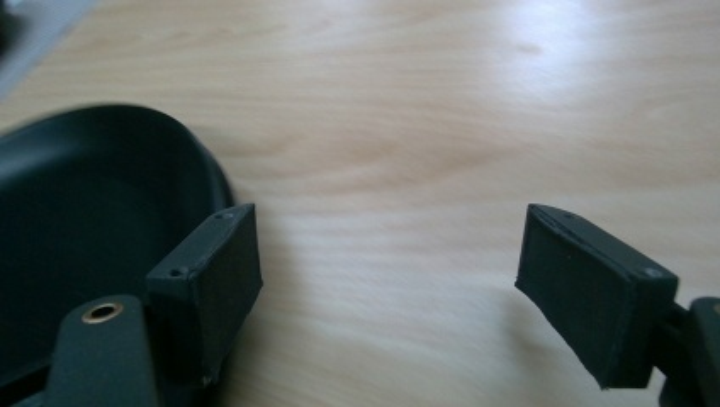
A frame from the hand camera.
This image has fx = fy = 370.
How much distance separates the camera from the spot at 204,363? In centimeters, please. Approximately 6.9 centimeters.
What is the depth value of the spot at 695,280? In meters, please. The spot at 695,280 sits about 0.112 meters away.
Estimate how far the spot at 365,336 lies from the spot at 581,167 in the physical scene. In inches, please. That's roughly 4.1 inches.
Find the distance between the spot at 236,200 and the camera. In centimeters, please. About 17.5 centimeters from the camera.
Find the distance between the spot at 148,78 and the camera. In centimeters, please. Depth: 25.8 centimeters.
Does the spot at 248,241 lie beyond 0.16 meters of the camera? No
